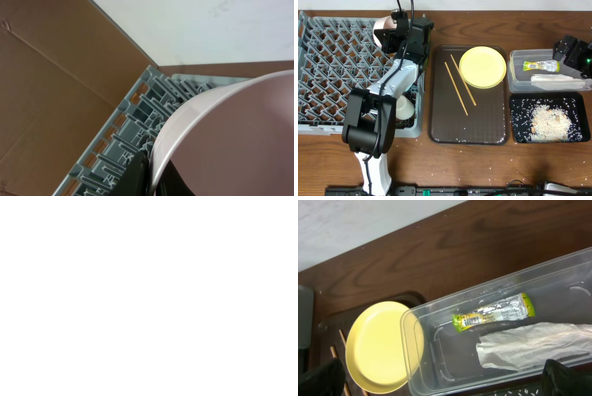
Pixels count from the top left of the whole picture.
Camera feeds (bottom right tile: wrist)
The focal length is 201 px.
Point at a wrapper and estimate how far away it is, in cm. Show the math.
Position in the image: (493, 313)
Edge pixels: (454, 325), (532, 303)
Apparent size = √((532 - 454)² + (325 - 303)²) = 81 px
Physical size ≈ 13.2 cm
Distance from the camera = focal length × physical size / apparent size = 201 × 13.2 / 81 = 32.8 cm
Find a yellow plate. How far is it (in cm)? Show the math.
Position in the image: (378, 346)
Edge pixels: (375, 393), (377, 303)
Apparent size = √((377 - 375)² + (393 - 303)²) = 90 px
Physical size ≈ 18.5 cm
Distance from the camera = focal length × physical size / apparent size = 201 × 18.5 / 90 = 41.3 cm
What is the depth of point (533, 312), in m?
0.324
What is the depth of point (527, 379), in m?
0.327
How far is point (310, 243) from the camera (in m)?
0.502
